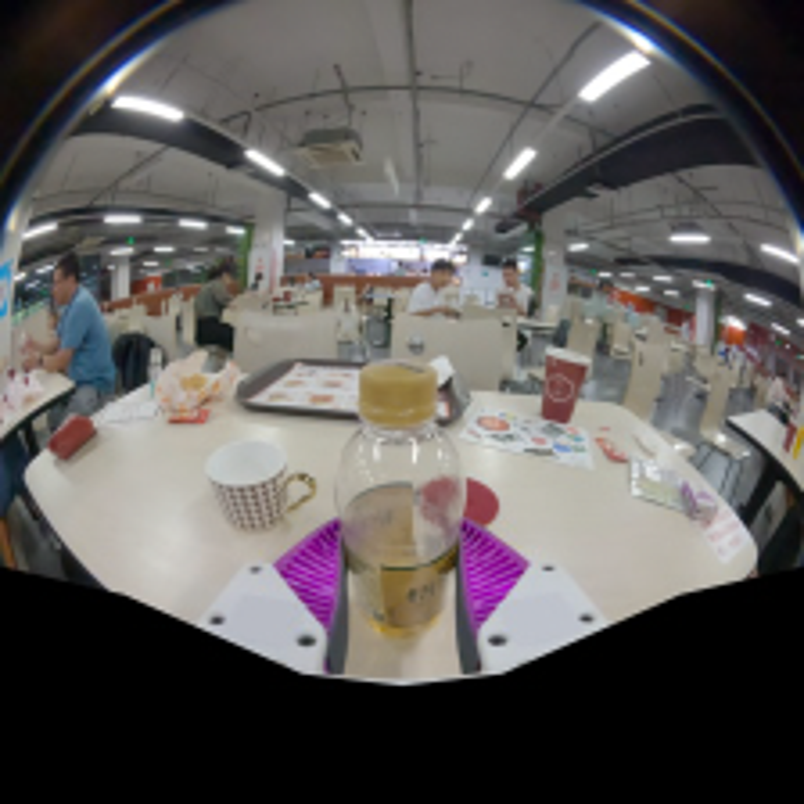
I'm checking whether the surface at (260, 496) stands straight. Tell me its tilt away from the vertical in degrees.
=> 4
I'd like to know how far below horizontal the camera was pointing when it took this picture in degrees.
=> 22
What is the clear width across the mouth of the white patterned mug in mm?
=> 75
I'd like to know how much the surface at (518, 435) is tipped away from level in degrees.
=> 3
